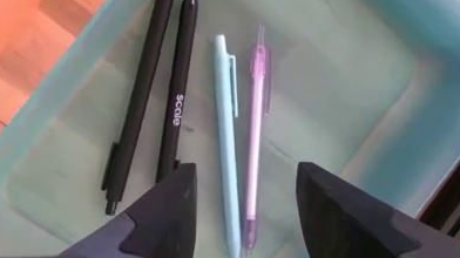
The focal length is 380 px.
planar end effector move to the thin purple pen at [262, 55]:
right 0.018 m, then up 0.007 m
the long dark pen at [123, 147] horizontal side vs hand:
left
the long dark pen at [123, 147] offset from the jaw tips along pointing direction:
0.108 m
gripper advance to level with the thin purple pen at [262, 55]:
0.136 m
